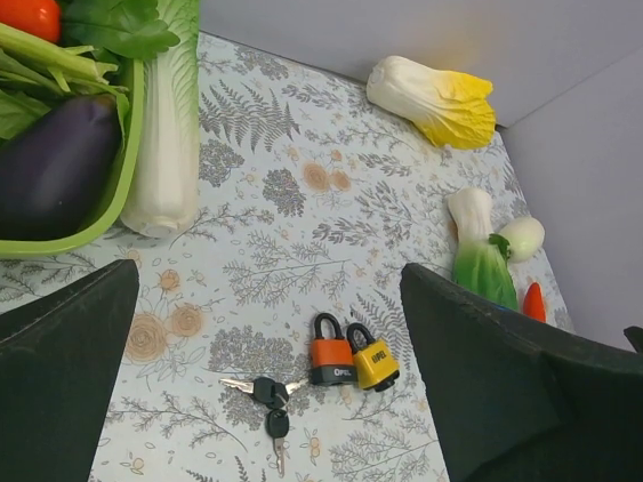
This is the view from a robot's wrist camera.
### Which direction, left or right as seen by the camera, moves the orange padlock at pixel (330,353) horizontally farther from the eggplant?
right

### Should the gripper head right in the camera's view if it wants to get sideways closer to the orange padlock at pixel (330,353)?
yes

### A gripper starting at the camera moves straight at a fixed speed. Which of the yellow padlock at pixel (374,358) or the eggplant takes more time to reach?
the yellow padlock

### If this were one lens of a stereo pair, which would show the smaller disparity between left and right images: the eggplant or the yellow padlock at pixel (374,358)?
the yellow padlock

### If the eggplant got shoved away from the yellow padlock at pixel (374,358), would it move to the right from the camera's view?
no

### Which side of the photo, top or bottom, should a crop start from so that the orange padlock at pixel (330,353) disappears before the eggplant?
bottom

